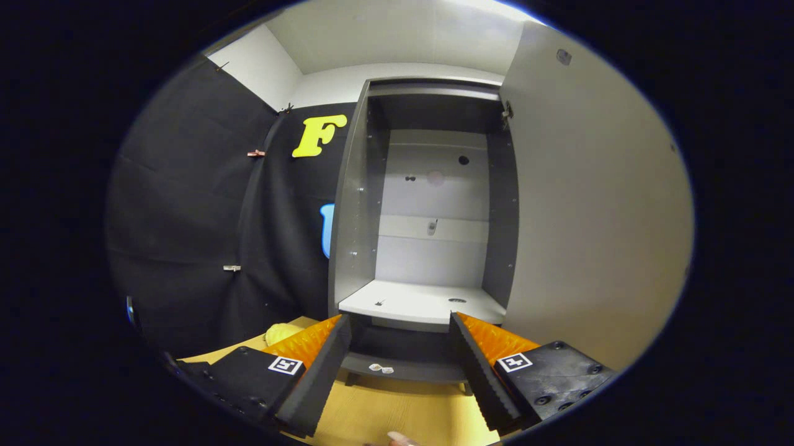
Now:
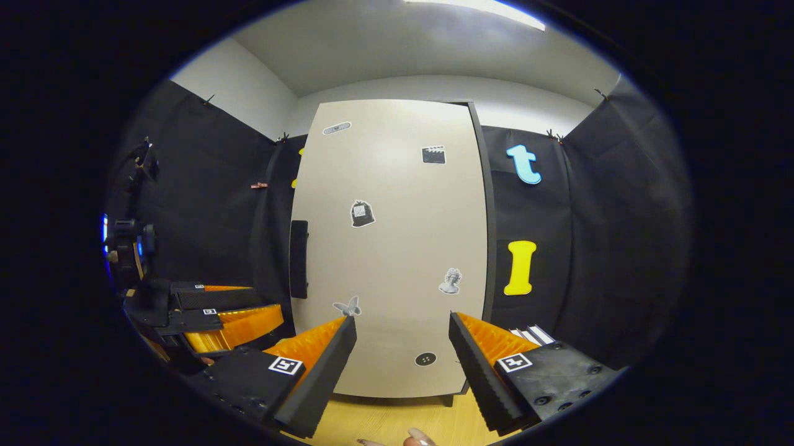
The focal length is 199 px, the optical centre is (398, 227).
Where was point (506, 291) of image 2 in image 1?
hidden
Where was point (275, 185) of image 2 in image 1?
[272, 154]
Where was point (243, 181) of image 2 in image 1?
[240, 148]
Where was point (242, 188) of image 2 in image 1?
[239, 155]
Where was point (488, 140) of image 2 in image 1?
hidden
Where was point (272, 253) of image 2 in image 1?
[264, 228]
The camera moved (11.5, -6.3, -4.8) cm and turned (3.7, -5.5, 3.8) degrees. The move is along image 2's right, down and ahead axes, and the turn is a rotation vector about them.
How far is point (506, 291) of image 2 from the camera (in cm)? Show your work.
In image 1: hidden, so can't triangulate
Depth by eye ≈ 73.9 cm
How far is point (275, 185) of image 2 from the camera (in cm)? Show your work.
In image 1: (272, 154)
Lens distortion: too large to triangulate
Depth by eye ≈ 98.4 cm
